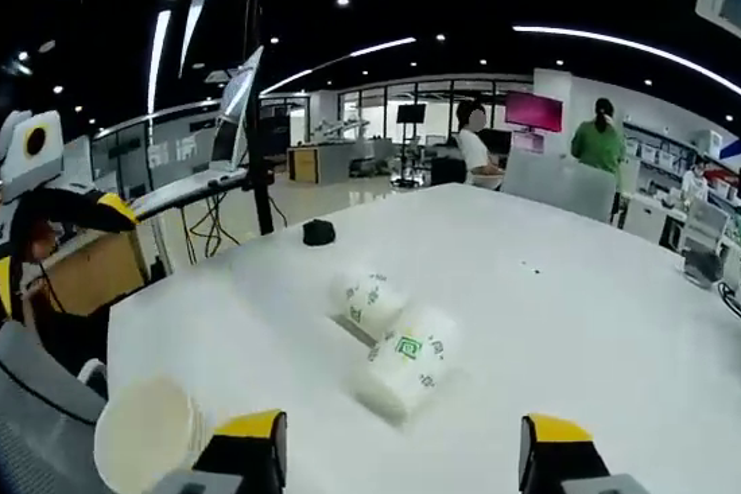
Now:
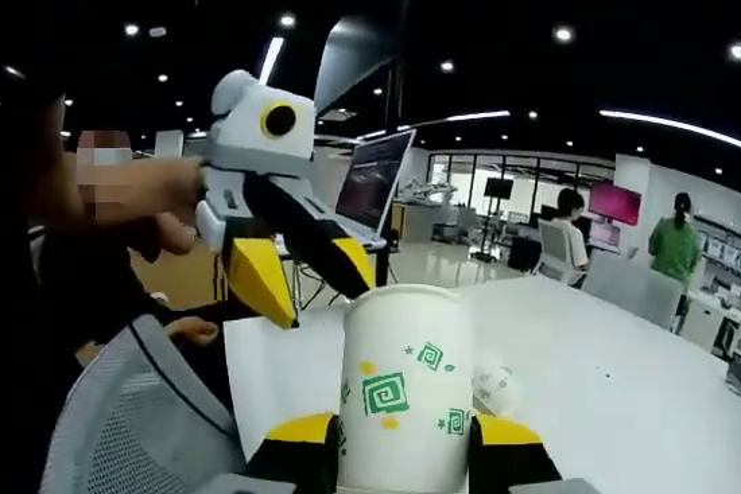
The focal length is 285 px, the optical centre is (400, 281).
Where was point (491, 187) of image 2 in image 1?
[402, 114]
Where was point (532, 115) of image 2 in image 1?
[441, 38]
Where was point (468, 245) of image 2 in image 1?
[389, 175]
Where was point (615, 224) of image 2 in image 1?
[537, 132]
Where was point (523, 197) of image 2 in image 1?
[439, 119]
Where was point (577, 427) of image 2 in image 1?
[501, 341]
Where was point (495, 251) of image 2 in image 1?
[417, 176]
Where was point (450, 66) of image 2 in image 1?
[346, 1]
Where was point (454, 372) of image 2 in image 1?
moved
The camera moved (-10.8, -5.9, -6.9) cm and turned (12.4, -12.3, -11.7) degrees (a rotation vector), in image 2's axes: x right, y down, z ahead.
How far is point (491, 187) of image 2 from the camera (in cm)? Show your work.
In image 1: (402, 114)
Lens distortion: too large to triangulate
Depth ≈ 428.0 cm
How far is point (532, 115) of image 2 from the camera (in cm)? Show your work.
In image 1: (441, 38)
Lens distortion: too large to triangulate
Depth ≈ 330.3 cm
